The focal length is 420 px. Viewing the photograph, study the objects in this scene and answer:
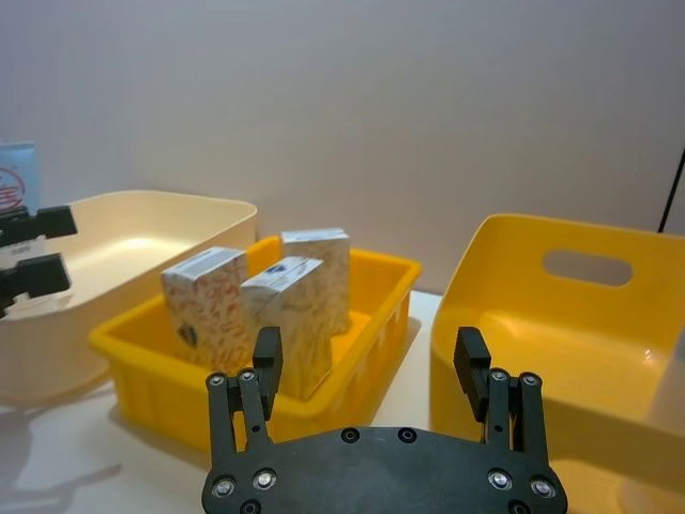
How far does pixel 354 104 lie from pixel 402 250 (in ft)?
0.595

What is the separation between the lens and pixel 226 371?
33.7cm

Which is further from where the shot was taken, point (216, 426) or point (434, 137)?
point (434, 137)

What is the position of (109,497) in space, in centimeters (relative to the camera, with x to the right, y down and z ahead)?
(-14.3, 14.7, 25.4)

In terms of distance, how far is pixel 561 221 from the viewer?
16.17 inches

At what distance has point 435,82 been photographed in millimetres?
440

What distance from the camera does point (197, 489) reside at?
10.22 inches

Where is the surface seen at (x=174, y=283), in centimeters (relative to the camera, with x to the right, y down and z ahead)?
(-12.3, 1.9, 30.4)

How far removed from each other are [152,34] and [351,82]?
285mm

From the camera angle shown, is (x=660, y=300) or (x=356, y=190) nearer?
(x=660, y=300)

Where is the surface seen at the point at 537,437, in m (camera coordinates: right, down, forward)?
(0.060, 0.056, 0.128)

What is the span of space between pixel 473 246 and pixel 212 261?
21.6 centimetres

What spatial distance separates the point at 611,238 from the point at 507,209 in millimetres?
103

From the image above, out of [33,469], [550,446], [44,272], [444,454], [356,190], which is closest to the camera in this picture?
[444,454]

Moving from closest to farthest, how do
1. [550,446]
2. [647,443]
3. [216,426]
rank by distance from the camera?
[216,426]
[647,443]
[550,446]

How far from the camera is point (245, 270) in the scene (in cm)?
34.8

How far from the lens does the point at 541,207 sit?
444mm

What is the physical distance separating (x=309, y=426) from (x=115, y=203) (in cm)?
52.9

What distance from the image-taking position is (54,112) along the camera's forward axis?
66.5 centimetres

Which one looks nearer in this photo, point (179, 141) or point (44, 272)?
point (44, 272)

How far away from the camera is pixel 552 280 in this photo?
0.427m

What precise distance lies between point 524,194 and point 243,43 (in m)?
0.371

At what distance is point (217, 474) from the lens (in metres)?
0.110
